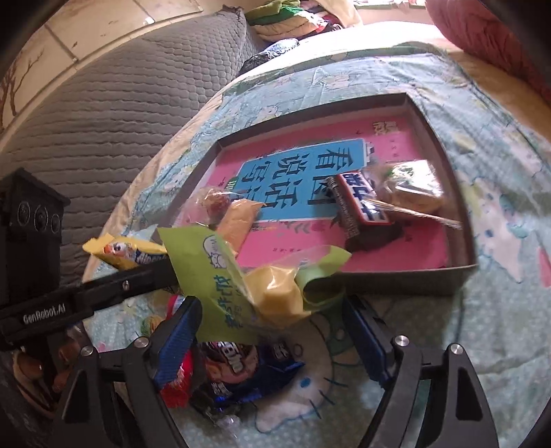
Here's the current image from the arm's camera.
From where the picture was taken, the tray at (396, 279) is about 94 mm away.
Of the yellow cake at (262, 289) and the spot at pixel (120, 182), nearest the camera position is the yellow cake at (262, 289).
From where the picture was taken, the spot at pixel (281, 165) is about 234 mm away.
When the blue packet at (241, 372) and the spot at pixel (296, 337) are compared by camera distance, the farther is the spot at pixel (296, 337).
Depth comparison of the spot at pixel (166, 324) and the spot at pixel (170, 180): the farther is the spot at pixel (170, 180).
